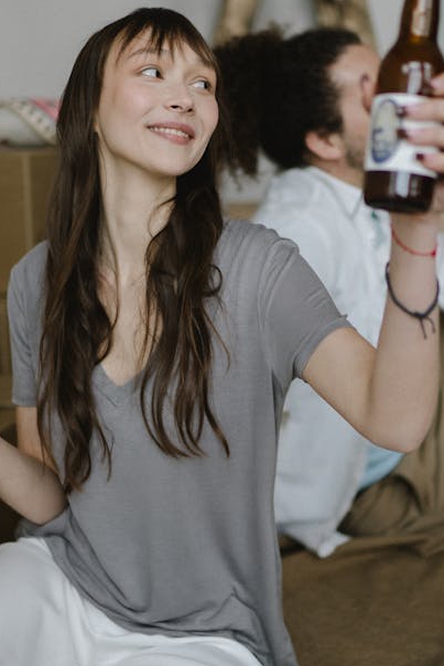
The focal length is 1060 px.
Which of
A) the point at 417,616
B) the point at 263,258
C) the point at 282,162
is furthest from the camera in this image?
the point at 282,162

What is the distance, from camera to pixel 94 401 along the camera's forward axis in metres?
1.19

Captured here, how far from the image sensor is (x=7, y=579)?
47.3 inches

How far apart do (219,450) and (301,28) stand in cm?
204

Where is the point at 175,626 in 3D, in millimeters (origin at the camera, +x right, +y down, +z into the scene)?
(-52, 330, 1180)

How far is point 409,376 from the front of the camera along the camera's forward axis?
94cm

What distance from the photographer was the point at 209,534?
3.88 feet

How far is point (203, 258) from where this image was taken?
3.80 feet

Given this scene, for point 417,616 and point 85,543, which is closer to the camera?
point 85,543

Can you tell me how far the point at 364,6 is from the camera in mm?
2611

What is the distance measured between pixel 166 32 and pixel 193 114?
9 cm

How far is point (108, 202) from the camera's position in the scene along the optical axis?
1225 mm

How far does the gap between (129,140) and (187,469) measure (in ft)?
1.19

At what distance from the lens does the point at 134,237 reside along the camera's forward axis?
1.22 metres

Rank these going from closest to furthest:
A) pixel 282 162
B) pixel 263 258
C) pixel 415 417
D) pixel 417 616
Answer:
1. pixel 415 417
2. pixel 263 258
3. pixel 417 616
4. pixel 282 162

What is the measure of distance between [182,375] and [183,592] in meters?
0.25

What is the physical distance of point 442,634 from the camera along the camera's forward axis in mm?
1571

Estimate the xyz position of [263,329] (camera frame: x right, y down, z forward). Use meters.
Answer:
(0.04, 0.00, 1.13)

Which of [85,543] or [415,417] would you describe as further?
[85,543]

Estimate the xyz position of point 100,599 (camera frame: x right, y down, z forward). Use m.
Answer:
(-0.14, 0.31, 1.22)

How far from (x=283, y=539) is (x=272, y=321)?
815mm

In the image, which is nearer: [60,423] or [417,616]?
[60,423]

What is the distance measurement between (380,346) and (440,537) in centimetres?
101
